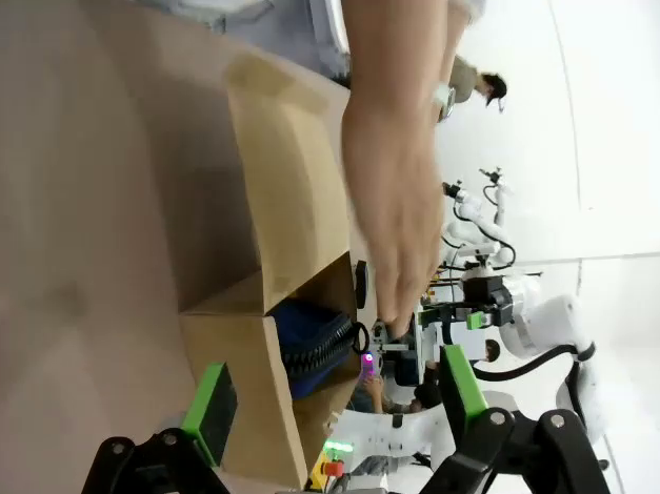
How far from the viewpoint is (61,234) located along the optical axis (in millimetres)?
194

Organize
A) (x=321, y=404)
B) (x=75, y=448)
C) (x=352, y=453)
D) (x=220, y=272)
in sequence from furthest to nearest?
(x=352, y=453) > (x=321, y=404) > (x=220, y=272) > (x=75, y=448)

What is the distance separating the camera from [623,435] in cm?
244.9

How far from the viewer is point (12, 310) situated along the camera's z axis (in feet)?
0.510

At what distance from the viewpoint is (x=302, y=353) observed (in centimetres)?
31.9

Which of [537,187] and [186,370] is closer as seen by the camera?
[186,370]

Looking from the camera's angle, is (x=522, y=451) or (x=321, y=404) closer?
(x=522, y=451)

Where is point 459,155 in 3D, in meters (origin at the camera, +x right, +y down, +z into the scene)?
(1.353, -0.968, 3.763)

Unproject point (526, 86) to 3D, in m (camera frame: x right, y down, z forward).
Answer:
(2.030, -1.669, 3.342)

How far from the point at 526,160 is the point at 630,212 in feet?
4.552

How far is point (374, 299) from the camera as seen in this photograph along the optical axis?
0.964m

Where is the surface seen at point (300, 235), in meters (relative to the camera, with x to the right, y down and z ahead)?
(-0.026, -0.010, 0.339)

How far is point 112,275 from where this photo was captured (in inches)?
9.19

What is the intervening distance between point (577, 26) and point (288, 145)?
4337 mm

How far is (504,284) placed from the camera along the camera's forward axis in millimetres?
638

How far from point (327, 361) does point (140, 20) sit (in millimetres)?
354

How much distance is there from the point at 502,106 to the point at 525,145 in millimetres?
470

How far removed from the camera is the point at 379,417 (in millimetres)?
903

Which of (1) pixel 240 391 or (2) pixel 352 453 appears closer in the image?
(1) pixel 240 391

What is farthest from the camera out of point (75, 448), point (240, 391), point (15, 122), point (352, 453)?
point (352, 453)

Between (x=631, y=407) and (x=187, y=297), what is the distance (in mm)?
4309

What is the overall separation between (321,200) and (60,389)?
30.5 cm

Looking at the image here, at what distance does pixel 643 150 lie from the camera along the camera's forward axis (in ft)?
9.973
